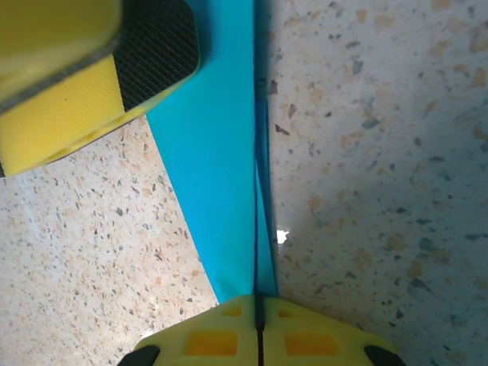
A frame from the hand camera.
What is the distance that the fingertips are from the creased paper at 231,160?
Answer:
4.5 centimetres.
